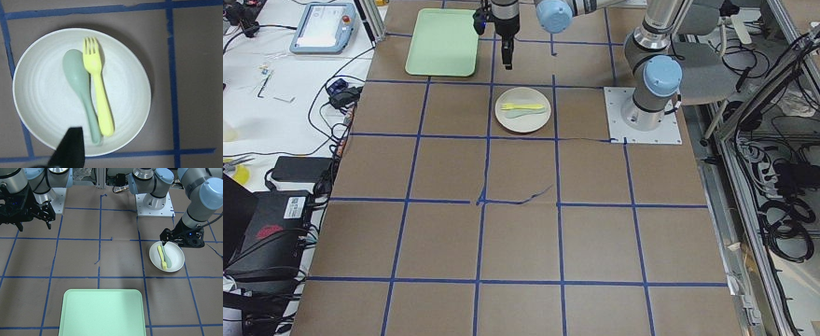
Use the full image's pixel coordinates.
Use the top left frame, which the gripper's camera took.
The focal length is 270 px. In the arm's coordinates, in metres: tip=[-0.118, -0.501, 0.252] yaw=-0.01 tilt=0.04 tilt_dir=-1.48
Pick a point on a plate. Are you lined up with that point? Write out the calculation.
Plate: pixel (41, 97)
Going straight down, the gripper lands at: (156, 50)
Gap right in the picture: about -0.175 m
Gap up in the picture: about -0.069 m
Picture right, in the arm's axes = (cos(yaw), sin(yaw)) = (cos(-0.01), sin(-0.01)) = (1.000, -0.010)
Picture up, in the arm's axes = (-sin(yaw), cos(yaw)) = (0.010, 1.000)
Move = gap right * picture right + gap up * picture up = -0.175 * (1.000, -0.010) + (-0.069) * (0.010, 1.000) = (-0.176, -0.067) m
New position = tip + move = (-0.118, -0.501) + (-0.176, -0.067) = (-0.294, -0.568) m
Distance to move = sqrt((-0.176)^2 + (-0.067)^2) = 0.188 m
Lined up (within 0.02 m)? 0.188 >= 0.02, so no
